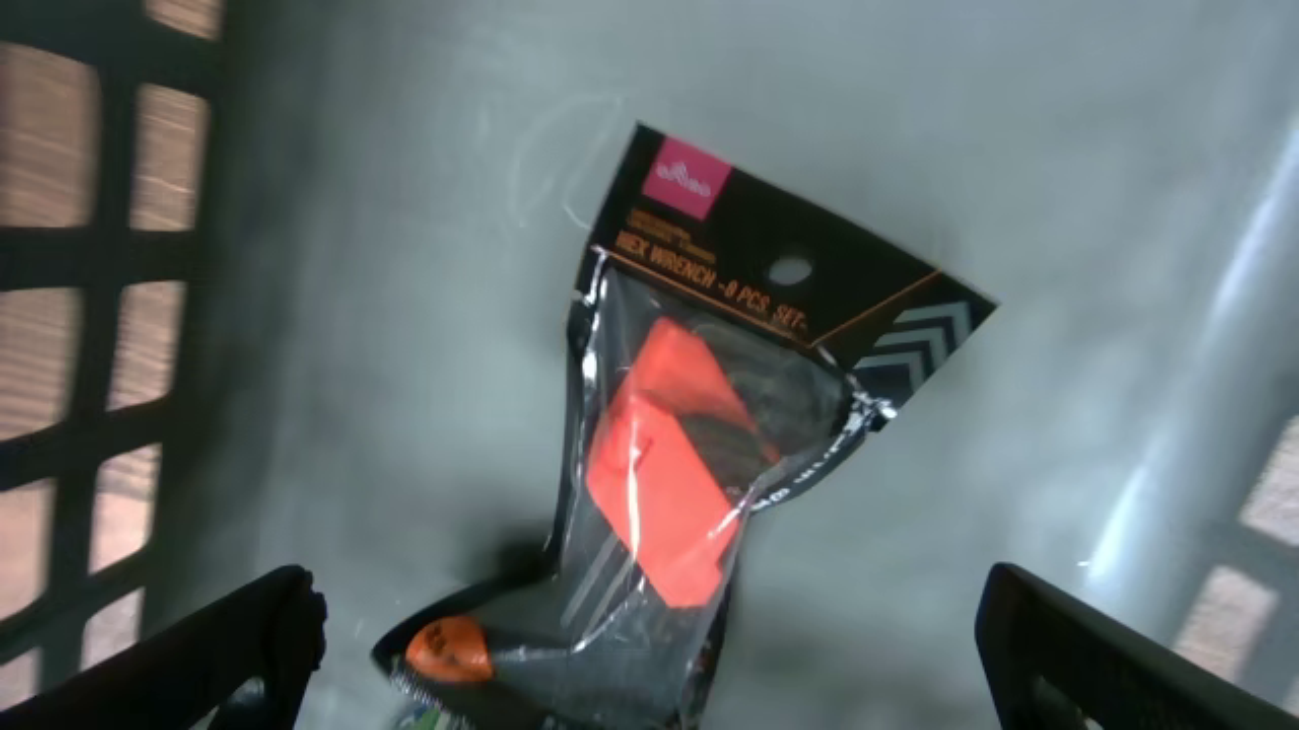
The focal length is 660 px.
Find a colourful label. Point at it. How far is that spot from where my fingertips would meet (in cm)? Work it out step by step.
Where the fingertips would meet: pixel (643, 599), depth ≈ 9.5 cm
Colourful label: pixel (687, 173), depth ≈ 13.1 cm
Forward = object depth − fingertip depth = 13.1 − 9.5 = 3.6 cm
Right of the fingertips ≈ 0.8 cm
Down from the fingertips ≈ -7.2 cm
Straight-line distance = √(forward² + right² + down²) = √(3.6² + 0.8² + (-7.2)²) = 8.1 cm
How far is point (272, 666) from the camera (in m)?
0.084
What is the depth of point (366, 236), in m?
0.147
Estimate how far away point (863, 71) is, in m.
0.140
